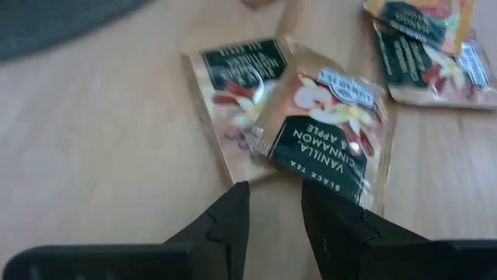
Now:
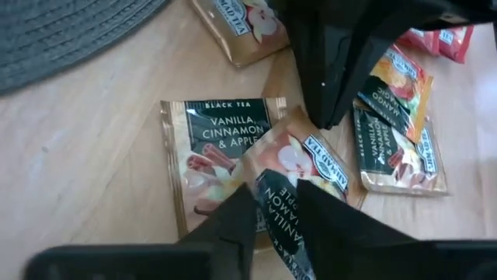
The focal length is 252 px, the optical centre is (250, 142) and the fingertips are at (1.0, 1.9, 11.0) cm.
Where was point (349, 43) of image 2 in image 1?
out of view
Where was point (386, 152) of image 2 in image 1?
[418, 68]
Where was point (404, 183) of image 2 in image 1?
[446, 97]
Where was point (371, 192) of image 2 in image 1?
[403, 106]
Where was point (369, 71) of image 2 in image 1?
out of view
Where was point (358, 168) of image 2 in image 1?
[386, 83]
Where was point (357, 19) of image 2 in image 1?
out of view
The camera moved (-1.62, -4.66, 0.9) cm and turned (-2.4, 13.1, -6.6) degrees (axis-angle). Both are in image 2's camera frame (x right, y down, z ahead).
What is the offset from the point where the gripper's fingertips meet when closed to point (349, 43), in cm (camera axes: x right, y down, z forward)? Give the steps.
Same point in image 1: out of view, so can't triangulate
Depth ≈ 12.8 cm
Right of the camera = (x - centre x) * depth / focal length = (349 - 250) * 12.8 / 252 = 5.0 cm
Down from the camera = (y - centre y) * depth / focal length = (43 - 142) * 12.8 / 252 = -5.0 cm
From the fingertips = (right, down, depth) - fingertips = (5.0, -5.0, 12.8) - (1.0, 1.9, 11.0) = (4.0, -6.9, 1.8) cm
If I closed now, would that point be between the fingertips? no
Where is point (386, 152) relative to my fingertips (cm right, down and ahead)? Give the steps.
Same point in image 1: (418, 68)
Lens distortion: small
With the camera's turn undone = (418, 68) rotated by (2.4, -13.1, 6.6) degrees = (353, 80)
Disparity in y = 80 - 152 = -72 px
Pixels from centre = 80 - 142 = -62 px
Depth = (focal length * move down - pixels from centre * move ahead) / disparity = (252 * (-4.66) - (-62) * 0.9) / (-72) = (-1174.32 - (-55.8)) / (-72) = -1118.52 / (-72) = 15.5 cm
Right of the camera = (x - centre x) * depth / focal length = (386 - 250) * 15.5 / 252 = 8.4 cm
Down from the camera = (y - centre y) * depth / focal length = (152 - 142) * 15.5 / 252 = 0.6 cm
From the fingertips = (right, down, depth) - fingertips = (8.4, 0.6, 15.5) - (1.0, 1.9, 11.0) = (7.4, -1.3, 4.5) cm
If I closed now, would that point be between the fingertips? no
